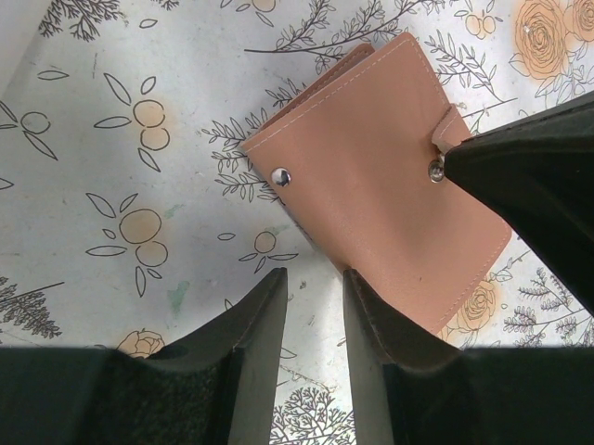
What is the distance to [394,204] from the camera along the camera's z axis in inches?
5.86

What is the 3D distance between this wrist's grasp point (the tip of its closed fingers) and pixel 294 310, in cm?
1.8

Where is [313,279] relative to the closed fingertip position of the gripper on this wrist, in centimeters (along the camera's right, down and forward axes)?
(0.0, 0.2, 0.9)

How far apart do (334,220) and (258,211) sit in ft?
0.093

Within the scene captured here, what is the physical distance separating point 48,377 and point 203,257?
0.110 meters

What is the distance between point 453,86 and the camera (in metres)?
0.179

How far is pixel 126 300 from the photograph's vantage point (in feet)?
0.438

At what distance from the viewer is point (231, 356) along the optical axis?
0.072 meters

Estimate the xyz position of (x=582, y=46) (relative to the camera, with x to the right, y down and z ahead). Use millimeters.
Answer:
(159, -98, 212)

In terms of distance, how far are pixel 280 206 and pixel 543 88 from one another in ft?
0.521

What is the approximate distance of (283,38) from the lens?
0.485 ft

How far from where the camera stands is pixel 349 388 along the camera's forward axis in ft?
0.550

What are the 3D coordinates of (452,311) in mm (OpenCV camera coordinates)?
(65, 37, 162)

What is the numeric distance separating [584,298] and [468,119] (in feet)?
0.340

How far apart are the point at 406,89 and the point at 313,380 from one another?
4.74 inches

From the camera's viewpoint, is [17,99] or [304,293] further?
[304,293]

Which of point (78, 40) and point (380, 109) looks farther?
point (380, 109)

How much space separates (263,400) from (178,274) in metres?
0.062

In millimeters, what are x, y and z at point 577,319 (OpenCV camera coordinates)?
(167, 58, 224)

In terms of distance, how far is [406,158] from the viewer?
0.150 metres

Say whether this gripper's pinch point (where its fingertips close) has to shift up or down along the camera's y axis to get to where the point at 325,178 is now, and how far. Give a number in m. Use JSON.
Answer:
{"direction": "up", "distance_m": 0.036}

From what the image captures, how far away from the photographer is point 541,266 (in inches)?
8.24

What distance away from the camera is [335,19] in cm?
15.5

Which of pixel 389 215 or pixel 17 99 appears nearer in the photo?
pixel 17 99

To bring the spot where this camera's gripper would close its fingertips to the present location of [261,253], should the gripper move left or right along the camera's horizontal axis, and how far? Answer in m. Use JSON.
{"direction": "left", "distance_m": 0.020}
